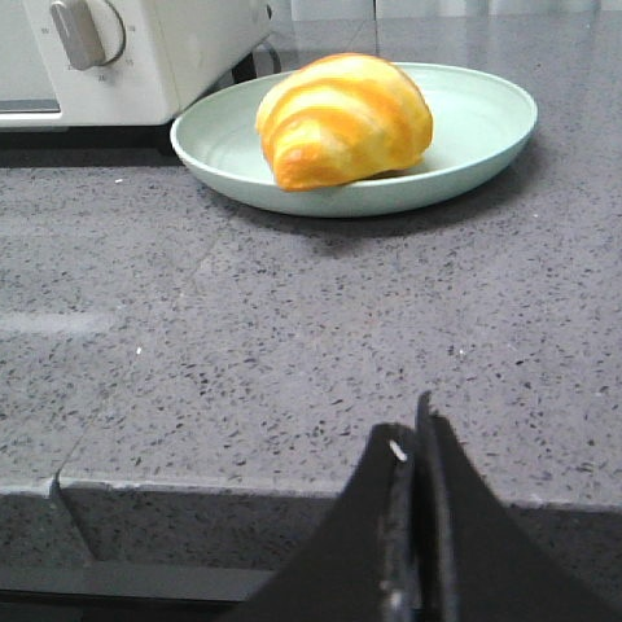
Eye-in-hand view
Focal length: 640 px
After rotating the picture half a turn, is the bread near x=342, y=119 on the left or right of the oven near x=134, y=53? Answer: Left.
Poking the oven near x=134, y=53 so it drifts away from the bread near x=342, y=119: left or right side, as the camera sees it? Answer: Right.
